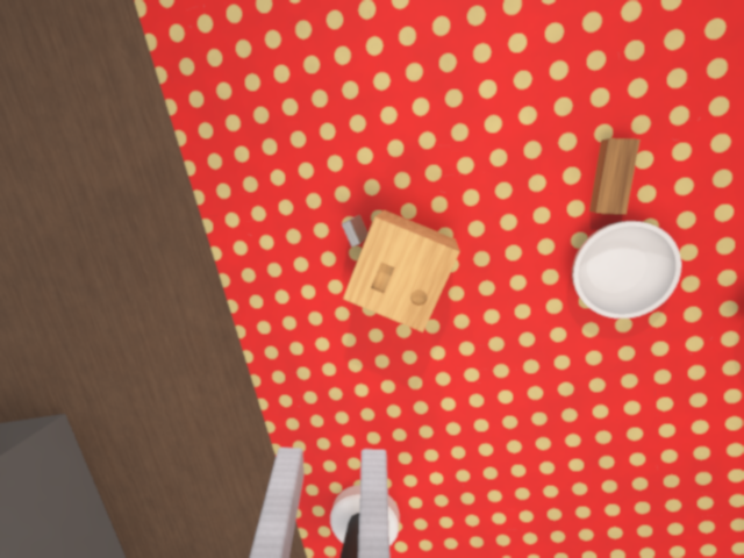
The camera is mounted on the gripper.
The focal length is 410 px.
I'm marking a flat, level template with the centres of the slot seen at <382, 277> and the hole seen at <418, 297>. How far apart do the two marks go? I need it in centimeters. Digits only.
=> 3.9
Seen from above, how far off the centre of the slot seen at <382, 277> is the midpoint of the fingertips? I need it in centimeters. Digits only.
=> 1.7
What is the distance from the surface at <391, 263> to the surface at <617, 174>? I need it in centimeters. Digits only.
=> 23.5
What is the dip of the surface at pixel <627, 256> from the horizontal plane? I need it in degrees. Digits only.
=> 0
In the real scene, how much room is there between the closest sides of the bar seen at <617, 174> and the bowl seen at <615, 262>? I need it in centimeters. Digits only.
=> 0.8
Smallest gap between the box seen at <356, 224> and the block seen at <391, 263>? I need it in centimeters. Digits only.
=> 0.5
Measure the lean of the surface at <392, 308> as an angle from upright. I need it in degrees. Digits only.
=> 90
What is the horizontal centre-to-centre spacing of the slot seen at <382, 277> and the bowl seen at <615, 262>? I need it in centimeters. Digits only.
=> 23.8
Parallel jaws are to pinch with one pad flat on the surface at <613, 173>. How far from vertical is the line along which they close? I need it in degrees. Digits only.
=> 0
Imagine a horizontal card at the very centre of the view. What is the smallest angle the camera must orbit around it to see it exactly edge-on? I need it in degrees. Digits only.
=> 74
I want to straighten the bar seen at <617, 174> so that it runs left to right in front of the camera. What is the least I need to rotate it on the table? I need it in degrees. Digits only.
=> 88
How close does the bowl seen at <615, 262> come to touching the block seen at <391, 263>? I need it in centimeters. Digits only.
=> 12.0
